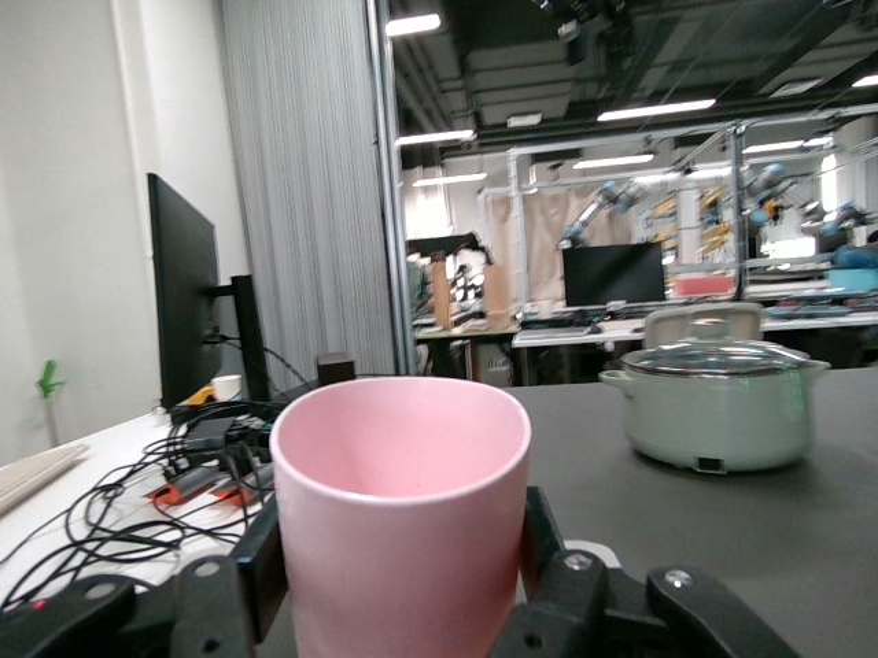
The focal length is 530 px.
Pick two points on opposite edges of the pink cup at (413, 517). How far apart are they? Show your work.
Real span ≈ 5.3 cm
Edges: (280, 517), (523, 517)
Span in pixels = 523 − 280 = 243 px
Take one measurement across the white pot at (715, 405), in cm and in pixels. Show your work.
Real span ≈ 18.7 cm
Edges: (693, 468), (722, 338)
Span in pixels = √((722 − 693)² + (468 − 338)²) = 133 px
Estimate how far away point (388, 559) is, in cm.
10.0
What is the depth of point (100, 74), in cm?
210.4
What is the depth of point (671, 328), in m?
1.968
